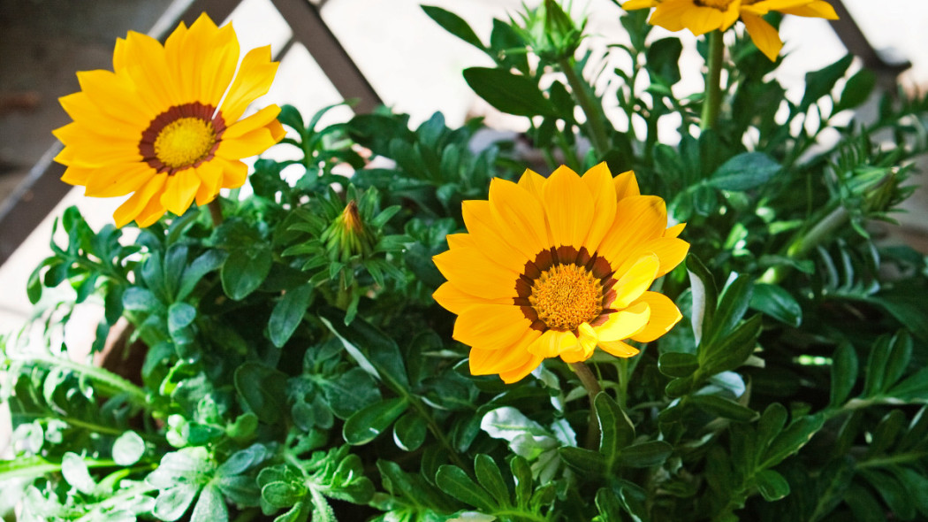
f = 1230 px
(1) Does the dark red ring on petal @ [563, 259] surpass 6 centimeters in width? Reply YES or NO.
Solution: NO
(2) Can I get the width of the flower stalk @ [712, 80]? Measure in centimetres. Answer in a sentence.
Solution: I'd estimate 0.6 centimeters.
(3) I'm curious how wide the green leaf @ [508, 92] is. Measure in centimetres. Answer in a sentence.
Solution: My estimate is 1.4 centimeters.
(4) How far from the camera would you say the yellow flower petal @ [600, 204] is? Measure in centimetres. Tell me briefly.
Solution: 36.1 centimeters, roughly.
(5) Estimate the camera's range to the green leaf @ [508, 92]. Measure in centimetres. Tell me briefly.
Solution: Roughly 45.4 centimeters from the viewpoint.
